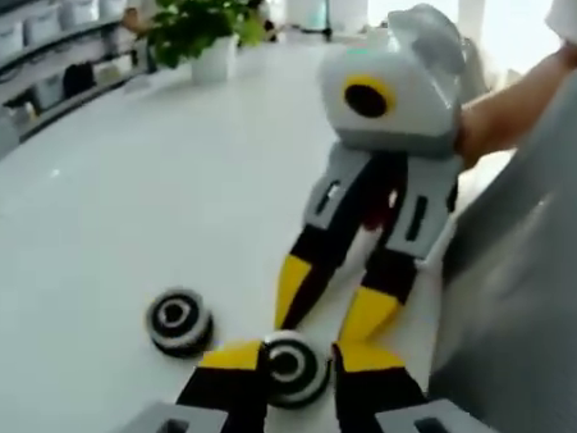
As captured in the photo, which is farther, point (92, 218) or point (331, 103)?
point (92, 218)

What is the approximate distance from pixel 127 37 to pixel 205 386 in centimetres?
317.1

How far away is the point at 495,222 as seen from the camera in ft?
0.564

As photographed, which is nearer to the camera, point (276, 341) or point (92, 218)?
point (276, 341)

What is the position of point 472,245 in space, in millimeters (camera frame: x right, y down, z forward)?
(154, 24, 189)

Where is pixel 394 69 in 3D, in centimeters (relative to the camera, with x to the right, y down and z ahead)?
(4.7, -6.6, 10.3)

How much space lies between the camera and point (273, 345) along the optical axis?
5.12 inches

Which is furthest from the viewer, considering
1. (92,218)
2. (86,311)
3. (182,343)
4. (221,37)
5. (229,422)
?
(221,37)

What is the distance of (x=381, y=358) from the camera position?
8.5cm

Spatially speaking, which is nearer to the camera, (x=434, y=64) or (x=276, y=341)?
(x=434, y=64)

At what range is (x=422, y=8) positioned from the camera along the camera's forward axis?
9.6cm

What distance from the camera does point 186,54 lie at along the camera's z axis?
0.608m

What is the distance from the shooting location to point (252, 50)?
131.5cm

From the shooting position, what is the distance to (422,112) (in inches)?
4.44

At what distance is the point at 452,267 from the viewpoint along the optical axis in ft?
0.652

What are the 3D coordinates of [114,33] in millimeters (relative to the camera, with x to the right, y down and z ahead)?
(-1769, -1829, 1861)

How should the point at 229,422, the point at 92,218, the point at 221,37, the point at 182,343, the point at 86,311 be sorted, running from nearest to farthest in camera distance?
the point at 229,422
the point at 182,343
the point at 86,311
the point at 92,218
the point at 221,37

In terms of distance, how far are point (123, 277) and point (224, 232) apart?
0.096m

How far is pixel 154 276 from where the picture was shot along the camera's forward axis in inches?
7.52

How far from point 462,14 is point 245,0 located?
4.920 m

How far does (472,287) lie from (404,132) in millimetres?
133

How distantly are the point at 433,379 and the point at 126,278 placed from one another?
23.4 cm

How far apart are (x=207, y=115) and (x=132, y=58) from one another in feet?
8.247
